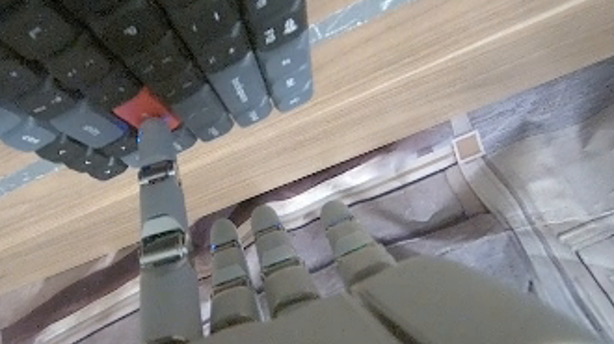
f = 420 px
Find the depth of the red key at 147,110. About 14.9 cm
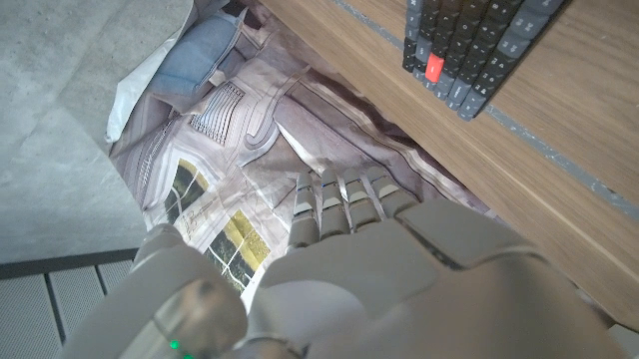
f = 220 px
Find the depth of the keyboard at 469,41. About 19.3 cm
